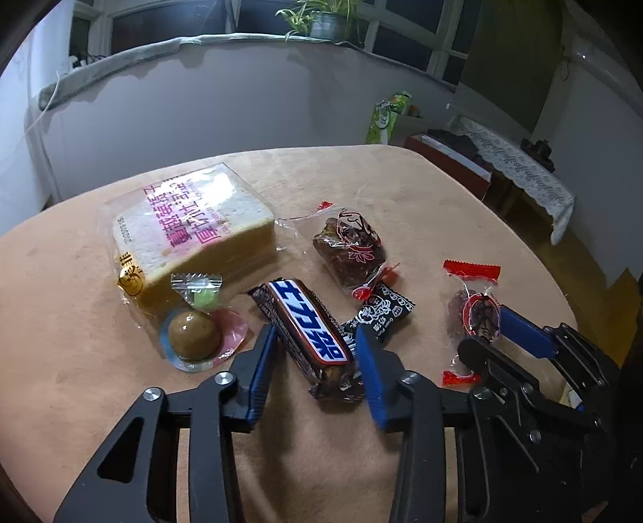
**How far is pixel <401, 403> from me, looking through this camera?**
0.069 metres

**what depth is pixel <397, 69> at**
0.629 metres

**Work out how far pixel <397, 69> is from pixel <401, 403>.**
0.967 metres

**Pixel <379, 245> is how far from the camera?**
0.157 metres

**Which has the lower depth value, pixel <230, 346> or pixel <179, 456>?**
Pixel <179, 456>

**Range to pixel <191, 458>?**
0.042 metres

